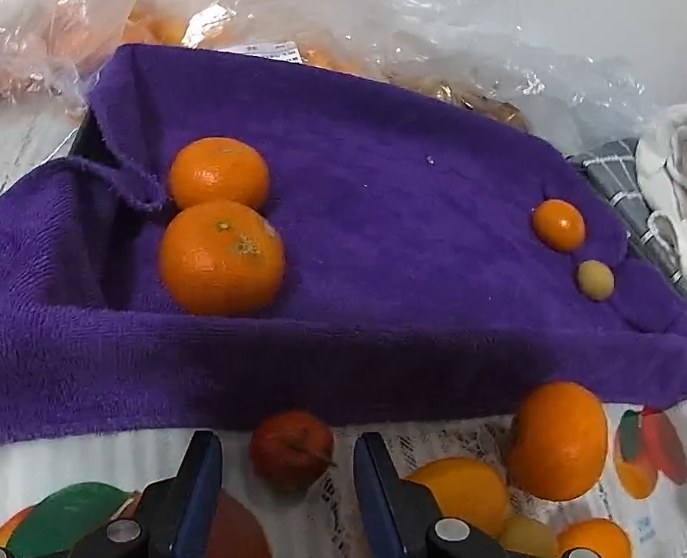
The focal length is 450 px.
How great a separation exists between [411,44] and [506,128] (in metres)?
0.096

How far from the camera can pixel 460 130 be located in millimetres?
311

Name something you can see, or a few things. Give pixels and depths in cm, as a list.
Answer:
- small wrinkled red fruit (291, 449): 11.1 cm

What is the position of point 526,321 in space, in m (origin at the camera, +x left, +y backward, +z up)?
(-0.091, -0.212, -0.019)

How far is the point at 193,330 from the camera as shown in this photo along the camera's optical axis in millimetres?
103

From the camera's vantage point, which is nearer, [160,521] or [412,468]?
[160,521]

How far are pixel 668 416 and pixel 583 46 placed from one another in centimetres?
41.3

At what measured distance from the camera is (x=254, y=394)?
11.8 cm

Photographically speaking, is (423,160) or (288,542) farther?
(423,160)

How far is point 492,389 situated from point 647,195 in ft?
1.166

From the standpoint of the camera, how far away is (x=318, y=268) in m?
0.182

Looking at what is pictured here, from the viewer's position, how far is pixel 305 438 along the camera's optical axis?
0.114 metres

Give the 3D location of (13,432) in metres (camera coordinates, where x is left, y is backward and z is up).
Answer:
(0.090, -0.095, -0.040)

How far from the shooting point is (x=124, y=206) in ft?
0.493

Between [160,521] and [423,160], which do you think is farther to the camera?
[423,160]

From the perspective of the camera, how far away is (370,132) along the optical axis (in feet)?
0.940

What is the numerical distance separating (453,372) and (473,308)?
7.0cm

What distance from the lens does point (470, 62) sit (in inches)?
13.12
